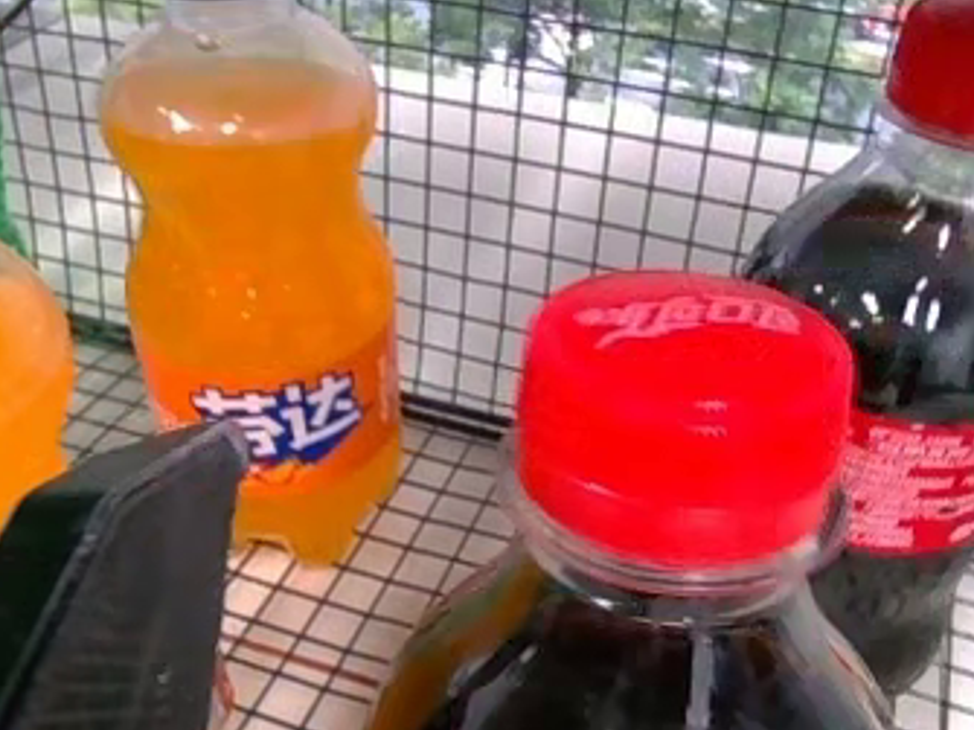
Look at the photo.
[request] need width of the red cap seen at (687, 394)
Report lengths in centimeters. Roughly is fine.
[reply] 3 cm
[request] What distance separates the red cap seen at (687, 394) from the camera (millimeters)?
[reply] 93 mm
